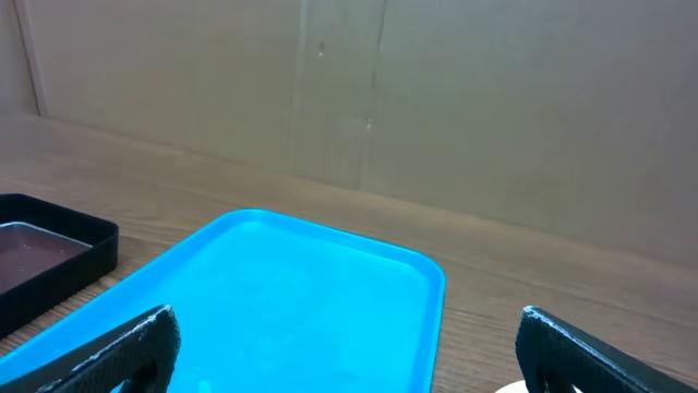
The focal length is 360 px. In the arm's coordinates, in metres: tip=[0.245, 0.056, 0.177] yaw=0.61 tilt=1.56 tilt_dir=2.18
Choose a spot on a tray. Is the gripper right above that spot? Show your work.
Tray: pixel (307, 301)
Where the gripper would land: below the image
Gap right in the image: about -0.021 m
Gap up in the image: about 0.214 m
Image right, in the arm's axes = (cos(yaw), sin(yaw)) = (cos(0.61), sin(0.61)) = (0.820, 0.573)
Image up, in the arm's axes = (-sin(yaw), cos(yaw)) = (-0.573, 0.820)
Move = gap right * image right + gap up * image up = -0.021 * (0.820, 0.573) + 0.214 * (-0.573, 0.820) = (-0.140, 0.163) m
Goal = tip + move = (0.245, 0.056) + (-0.140, 0.163) = (0.105, 0.219) m
Distance to move = sqrt((-0.140)^2 + 0.163^2) = 0.215 m
Lined up (within 0.02 m)? 0.215 >= 0.02, so no
